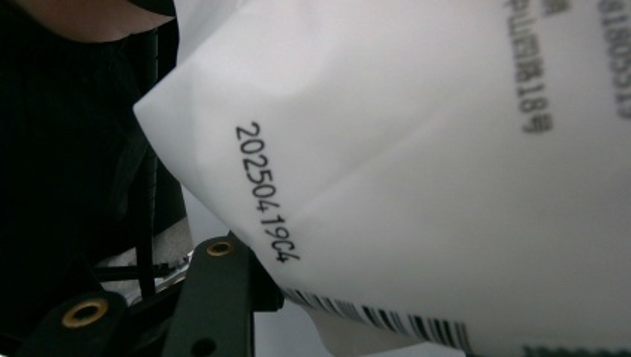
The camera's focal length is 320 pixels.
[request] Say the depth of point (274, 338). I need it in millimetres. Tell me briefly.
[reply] Somewhere near 185 mm.
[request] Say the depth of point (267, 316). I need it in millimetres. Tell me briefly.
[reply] Somewhere near 192 mm.
